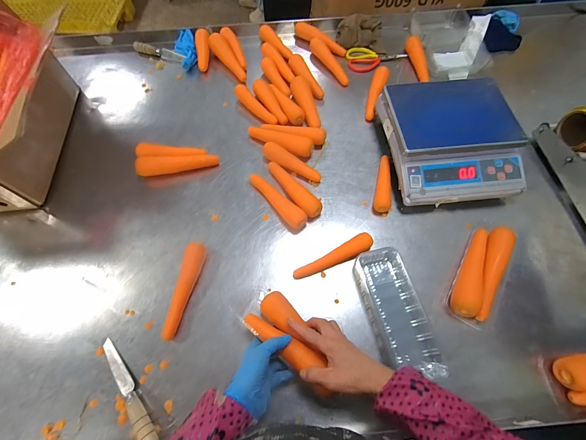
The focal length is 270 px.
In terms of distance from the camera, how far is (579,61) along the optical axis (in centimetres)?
99.0

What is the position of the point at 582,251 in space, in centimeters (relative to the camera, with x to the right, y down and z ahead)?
(66.0, 7.3, 61.7)

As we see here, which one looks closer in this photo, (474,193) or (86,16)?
(474,193)

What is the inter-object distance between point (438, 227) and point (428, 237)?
37mm

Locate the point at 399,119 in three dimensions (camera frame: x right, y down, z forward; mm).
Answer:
(241, -228, 613)

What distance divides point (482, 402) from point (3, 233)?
41.49 inches

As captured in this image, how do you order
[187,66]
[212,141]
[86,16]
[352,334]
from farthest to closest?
[86,16]
[187,66]
[212,141]
[352,334]

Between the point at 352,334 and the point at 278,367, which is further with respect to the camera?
the point at 352,334

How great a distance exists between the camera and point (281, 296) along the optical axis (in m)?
0.506

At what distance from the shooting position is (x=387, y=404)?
0.356m

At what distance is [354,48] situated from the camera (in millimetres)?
867

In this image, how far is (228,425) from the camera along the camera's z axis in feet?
1.151

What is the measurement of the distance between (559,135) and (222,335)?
90.5cm

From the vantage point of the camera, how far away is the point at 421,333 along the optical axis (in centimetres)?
49.9

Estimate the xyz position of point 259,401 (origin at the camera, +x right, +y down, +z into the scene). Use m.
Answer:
(-0.047, 0.257, 0.382)

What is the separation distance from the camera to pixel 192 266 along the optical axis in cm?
54.7

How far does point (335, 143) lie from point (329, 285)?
1.255 feet

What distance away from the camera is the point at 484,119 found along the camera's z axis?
2.058 ft

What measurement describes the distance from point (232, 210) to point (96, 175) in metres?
0.361

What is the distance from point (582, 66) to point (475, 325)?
114.0 centimetres

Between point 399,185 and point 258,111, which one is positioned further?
point 258,111

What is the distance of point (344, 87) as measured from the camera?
0.811 meters

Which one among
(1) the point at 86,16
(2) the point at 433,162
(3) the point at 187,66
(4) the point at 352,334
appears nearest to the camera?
(4) the point at 352,334
